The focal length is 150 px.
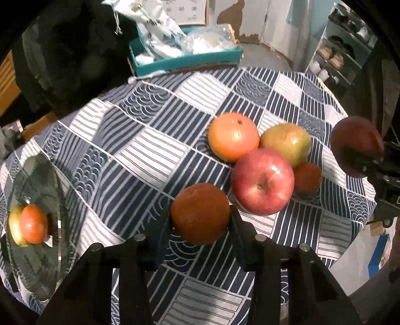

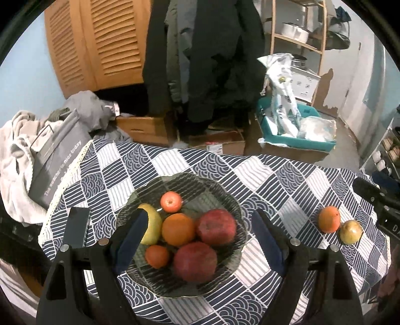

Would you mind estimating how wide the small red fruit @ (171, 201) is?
That'd be about 45 mm.
